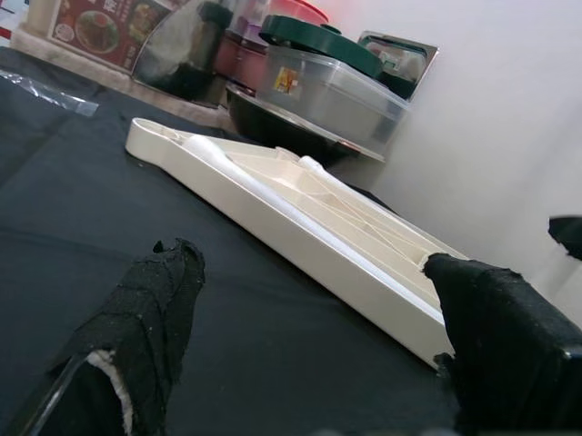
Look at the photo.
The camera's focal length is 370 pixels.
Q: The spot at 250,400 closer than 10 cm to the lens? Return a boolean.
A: False
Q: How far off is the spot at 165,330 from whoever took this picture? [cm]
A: 7.2 cm
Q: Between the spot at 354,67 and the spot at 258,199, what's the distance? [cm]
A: 58.7 cm
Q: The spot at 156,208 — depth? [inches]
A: 12.6 in
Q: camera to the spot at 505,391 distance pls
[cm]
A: 6.9 cm
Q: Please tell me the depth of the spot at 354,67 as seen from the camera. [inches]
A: 32.3 in
